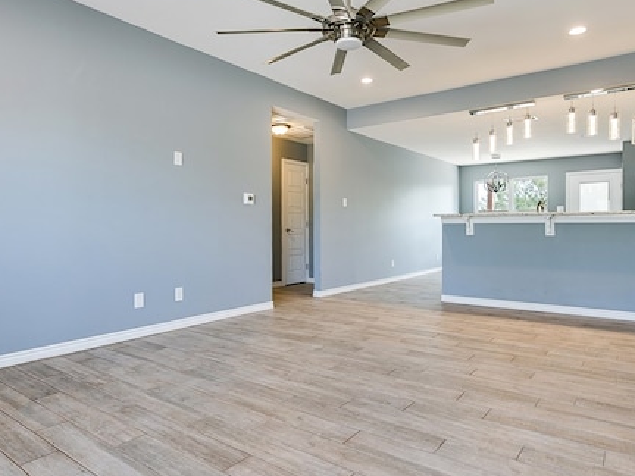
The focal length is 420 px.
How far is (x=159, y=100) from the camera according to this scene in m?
3.92

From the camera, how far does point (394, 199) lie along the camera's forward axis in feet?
24.9

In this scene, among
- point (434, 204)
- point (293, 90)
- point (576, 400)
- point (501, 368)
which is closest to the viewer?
point (576, 400)

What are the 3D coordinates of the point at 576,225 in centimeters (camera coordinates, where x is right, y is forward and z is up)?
(285, 450, 14)

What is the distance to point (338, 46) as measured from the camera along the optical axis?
8.80ft

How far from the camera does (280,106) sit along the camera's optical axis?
5.15 metres

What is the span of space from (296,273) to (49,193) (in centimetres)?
462

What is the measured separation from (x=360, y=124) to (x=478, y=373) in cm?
427

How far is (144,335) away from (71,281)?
808 millimetres

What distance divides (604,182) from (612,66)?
5449mm

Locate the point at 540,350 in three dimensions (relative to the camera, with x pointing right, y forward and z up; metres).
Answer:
(1.73, 3.23, -0.87)

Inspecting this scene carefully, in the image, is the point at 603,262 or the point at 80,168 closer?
the point at 80,168

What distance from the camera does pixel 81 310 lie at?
11.3 feet

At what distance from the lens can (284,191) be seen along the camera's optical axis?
7.09 meters

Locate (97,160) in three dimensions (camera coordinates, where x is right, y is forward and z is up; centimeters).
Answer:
(-178, 350, 63)

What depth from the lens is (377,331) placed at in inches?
154

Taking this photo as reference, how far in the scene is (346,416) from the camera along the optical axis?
7.16ft

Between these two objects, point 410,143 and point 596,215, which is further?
point 410,143

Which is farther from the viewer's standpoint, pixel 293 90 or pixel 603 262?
pixel 293 90

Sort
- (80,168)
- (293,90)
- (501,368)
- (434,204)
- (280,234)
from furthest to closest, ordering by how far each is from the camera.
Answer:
(434,204) → (280,234) → (293,90) → (80,168) → (501,368)

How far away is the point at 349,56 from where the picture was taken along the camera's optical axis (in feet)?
13.9

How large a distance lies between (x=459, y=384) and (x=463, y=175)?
8.75m

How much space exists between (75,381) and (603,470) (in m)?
2.88
